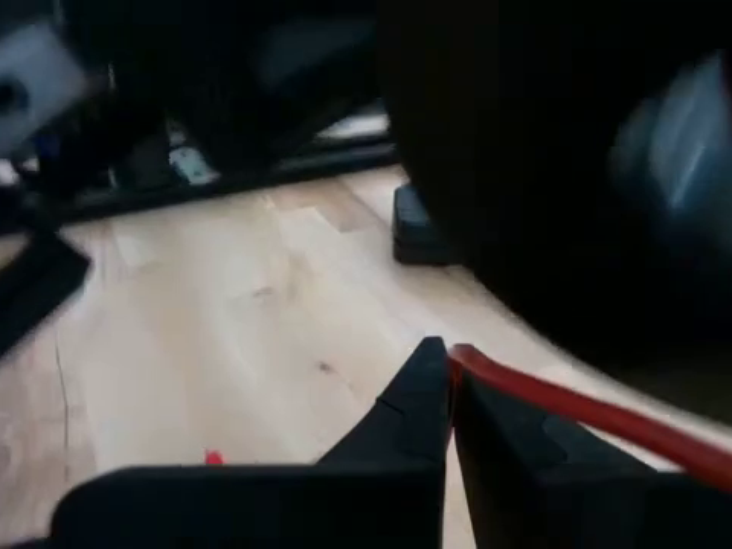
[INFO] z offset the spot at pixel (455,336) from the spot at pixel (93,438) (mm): 74
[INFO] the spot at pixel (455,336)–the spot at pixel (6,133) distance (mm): 295
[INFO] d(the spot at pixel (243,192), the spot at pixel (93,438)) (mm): 304
